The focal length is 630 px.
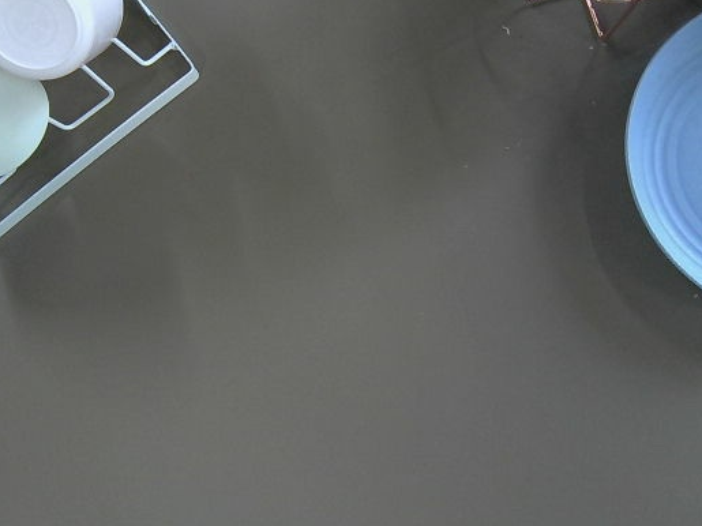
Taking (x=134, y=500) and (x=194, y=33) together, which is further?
(x=194, y=33)

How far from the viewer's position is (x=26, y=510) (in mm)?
433

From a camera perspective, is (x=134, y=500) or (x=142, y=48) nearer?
(x=134, y=500)

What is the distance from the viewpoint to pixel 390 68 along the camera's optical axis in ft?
1.501

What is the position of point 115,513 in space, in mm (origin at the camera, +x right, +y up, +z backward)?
(-160, -170, -431)

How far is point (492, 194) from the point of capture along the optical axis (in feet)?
1.459

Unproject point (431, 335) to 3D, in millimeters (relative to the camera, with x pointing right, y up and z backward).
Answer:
(55, -50, -435)

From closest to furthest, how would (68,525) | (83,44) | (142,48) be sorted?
(83,44) < (68,525) < (142,48)

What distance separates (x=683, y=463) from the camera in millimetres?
420

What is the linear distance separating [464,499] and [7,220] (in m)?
0.372

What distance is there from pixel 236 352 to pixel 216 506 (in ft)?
0.338

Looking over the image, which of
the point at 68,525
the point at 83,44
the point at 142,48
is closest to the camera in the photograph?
the point at 83,44

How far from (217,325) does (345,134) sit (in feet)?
0.535

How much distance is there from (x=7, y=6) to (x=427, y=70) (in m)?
0.271

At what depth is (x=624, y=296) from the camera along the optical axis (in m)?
0.434

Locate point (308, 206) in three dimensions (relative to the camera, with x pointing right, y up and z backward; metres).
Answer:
(-0.030, 0.040, -0.449)

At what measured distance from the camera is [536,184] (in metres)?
0.445

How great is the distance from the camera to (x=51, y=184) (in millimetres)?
450

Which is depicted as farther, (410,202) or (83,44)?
(410,202)

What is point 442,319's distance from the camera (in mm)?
436

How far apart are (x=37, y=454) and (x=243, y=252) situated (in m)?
0.199

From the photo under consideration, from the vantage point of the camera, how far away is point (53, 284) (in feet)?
1.477

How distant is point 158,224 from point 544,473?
31.4 centimetres
